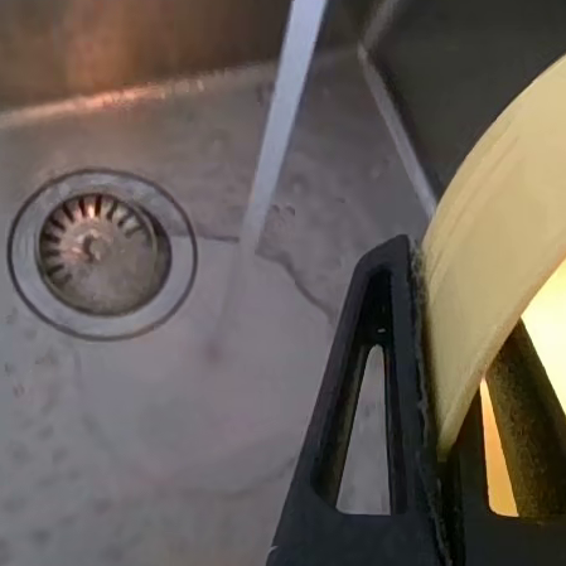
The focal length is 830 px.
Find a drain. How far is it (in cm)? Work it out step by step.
Pixel: (102, 238)
Edges: (10, 254), (194, 254)
Size in the image = 194 - 10 = 184 px
Actual size ≈ 11.7 cm
Depth = focal length × actual size / size in the image = 830 × 11.7 / 184 = 52.8 cm
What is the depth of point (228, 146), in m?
0.60
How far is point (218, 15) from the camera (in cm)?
55.1
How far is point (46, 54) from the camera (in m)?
0.52
